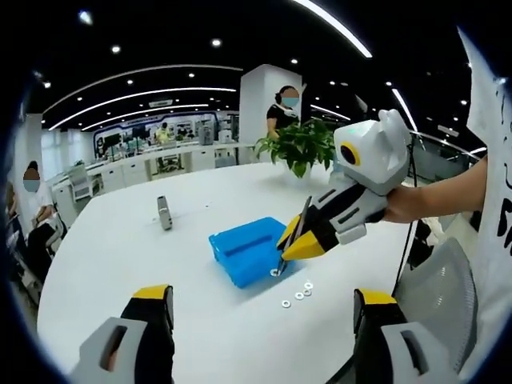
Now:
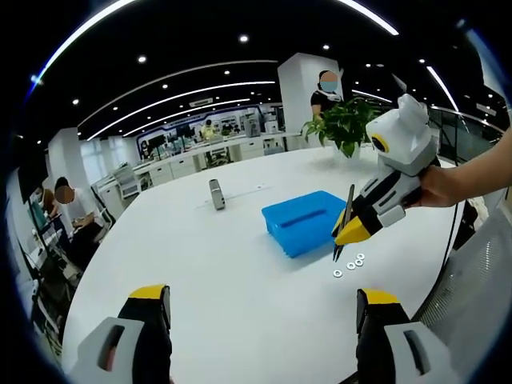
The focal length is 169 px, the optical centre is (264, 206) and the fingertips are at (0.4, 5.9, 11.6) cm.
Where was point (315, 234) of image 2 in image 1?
[262, 262]
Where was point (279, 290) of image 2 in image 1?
[229, 321]
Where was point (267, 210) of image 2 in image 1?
[214, 238]
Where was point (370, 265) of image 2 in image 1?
[318, 295]
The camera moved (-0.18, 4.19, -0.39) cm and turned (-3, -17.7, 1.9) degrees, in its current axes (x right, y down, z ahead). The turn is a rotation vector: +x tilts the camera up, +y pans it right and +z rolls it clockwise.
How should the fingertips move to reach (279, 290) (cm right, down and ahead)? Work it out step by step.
In image 1: (229, 321)
Lens distortion: too large to triangulate
Depth by eye: about 23.8 cm
Right of the camera: about 2.3 cm
Down from the camera: about 12.9 cm
From the fingertips = (right, down, depth) - fingertips = (2.3, 12.9, 23.8) - (0.4, 5.9, 11.6) = (1.9, 7.0, 12.2) cm
Between the fingers? no
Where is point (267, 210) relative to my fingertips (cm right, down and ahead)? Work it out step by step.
In image 1: (214, 238)
Lens distortion: too large to triangulate
Depth by eye: about 36.2 cm
Right of the camera = (x - centre x) * depth / focal length = (267 - 264) * 36.2 / 169 = 0.6 cm
Down from the camera = (y - centre y) * depth / focal length = (210 - 206) * 36.2 / 169 = 0.9 cm
From the fingertips = (right, down, depth) - fingertips = (0.6, 0.9, 36.2) - (0.4, 5.9, 11.6) = (0.2, -5.0, 24.6) cm
Between the fingers? no
